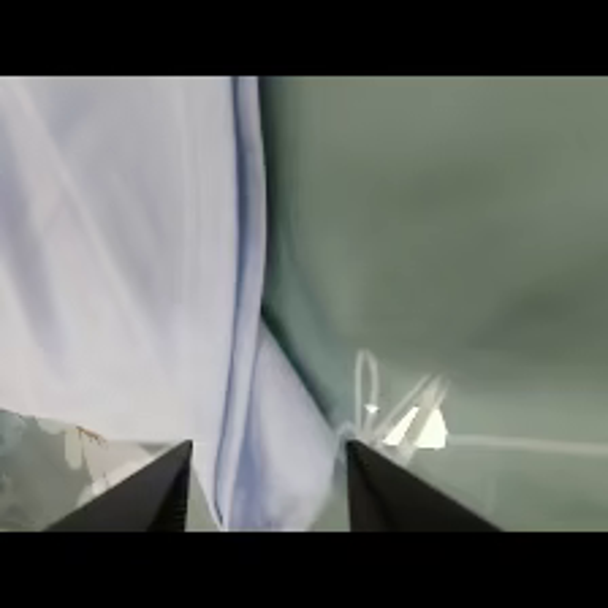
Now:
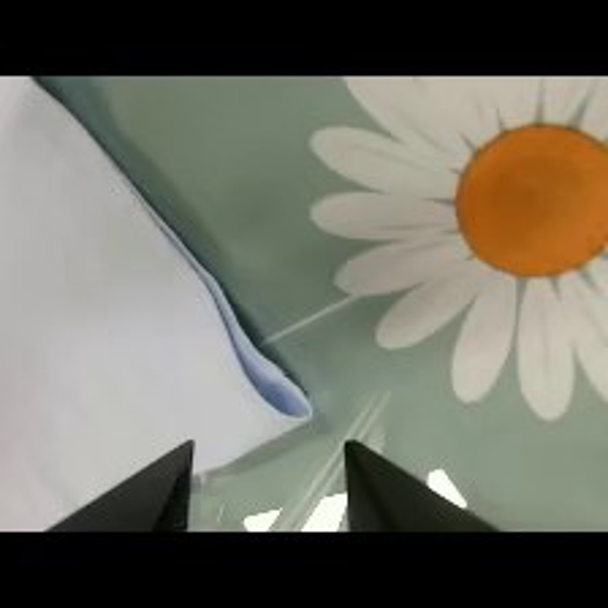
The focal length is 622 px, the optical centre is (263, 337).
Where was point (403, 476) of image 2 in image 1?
on the gripper
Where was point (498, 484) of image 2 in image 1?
out of view
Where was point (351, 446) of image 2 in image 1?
on the gripper
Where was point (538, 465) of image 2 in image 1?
out of view
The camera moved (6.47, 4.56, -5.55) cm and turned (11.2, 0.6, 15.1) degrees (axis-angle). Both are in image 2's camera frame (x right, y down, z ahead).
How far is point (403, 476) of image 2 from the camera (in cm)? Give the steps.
Same point in image 1: it moves with the camera, so can't triangulate
Depth: about 16.5 cm
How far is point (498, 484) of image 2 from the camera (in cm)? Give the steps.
Same point in image 1: out of view, so can't triangulate
Depth: about 21.1 cm
